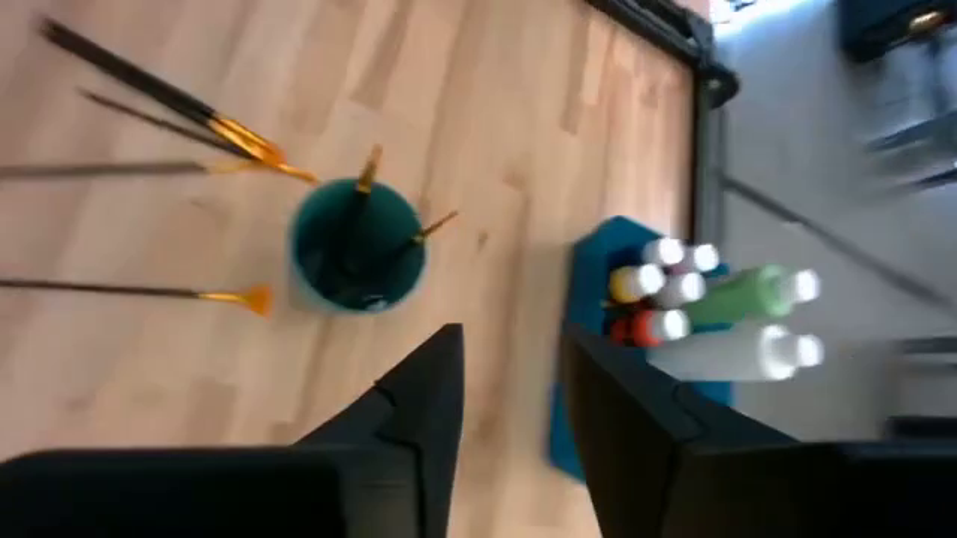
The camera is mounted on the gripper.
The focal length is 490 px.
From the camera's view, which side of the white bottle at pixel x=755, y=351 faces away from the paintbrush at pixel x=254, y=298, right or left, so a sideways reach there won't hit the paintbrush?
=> right
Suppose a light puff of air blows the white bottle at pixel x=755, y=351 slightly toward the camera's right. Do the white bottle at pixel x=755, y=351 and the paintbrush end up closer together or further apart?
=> further apart
